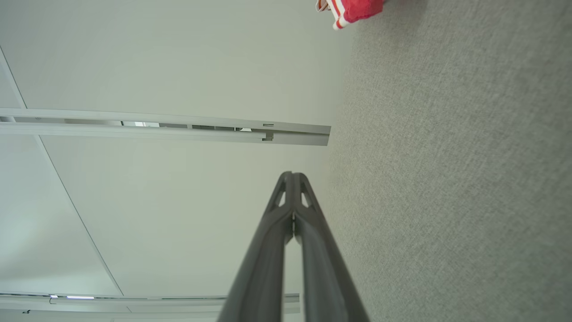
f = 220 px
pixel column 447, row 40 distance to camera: 5.9 in
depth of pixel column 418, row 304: 6.7 in
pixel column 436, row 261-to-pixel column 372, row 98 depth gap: 3.6 in
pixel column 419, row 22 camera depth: 7.0 in
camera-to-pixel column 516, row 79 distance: 4.2 in
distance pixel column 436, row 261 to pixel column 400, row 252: 1.5 in
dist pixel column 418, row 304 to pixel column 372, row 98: 7.9 in
